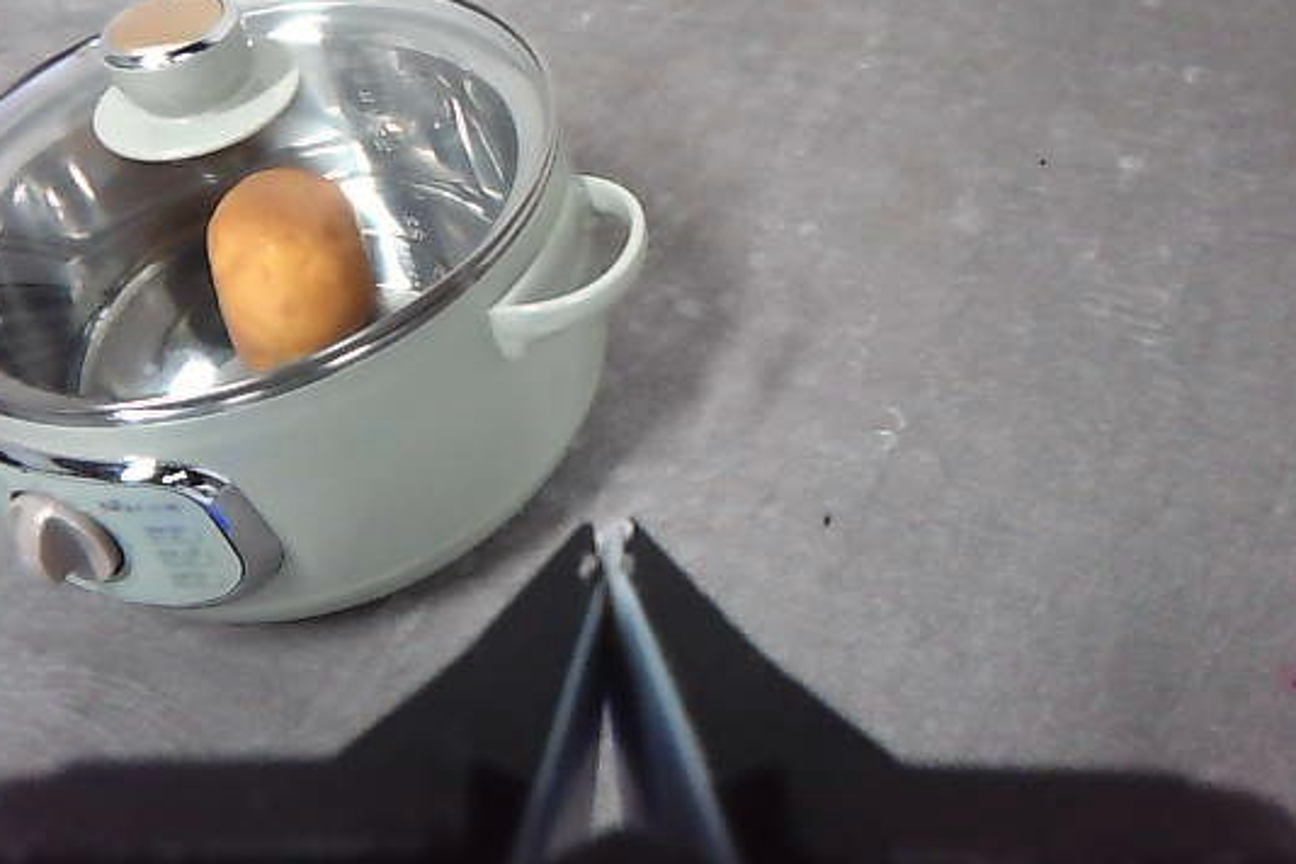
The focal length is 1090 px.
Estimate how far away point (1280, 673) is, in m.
0.359
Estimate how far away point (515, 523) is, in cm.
43.9
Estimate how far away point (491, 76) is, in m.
0.426
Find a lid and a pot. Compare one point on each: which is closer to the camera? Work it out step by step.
Lid: at (229, 195), depth ~ 42.6 cm
Pot: at (372, 462), depth ~ 35.0 cm
Comparison: 35.0 < 42.6
Answer: pot
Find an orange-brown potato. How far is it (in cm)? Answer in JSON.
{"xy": [290, 263], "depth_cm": 40.7}
